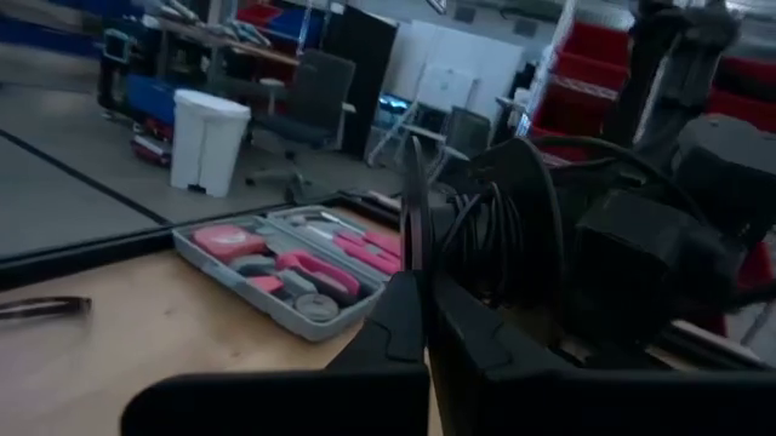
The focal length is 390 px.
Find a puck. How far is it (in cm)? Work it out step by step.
Pixel: (317, 307)
Edges: (295, 308), (337, 308)
Size in the image = 337 - 295 = 42 px
True size ≈ 3.8 cm
Depth = focal length · true size / size in the image = 390 · 3.8 / 42 = 35.3 cm
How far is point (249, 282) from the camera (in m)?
0.349
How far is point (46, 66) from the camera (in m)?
3.929
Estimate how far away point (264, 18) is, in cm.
457.1
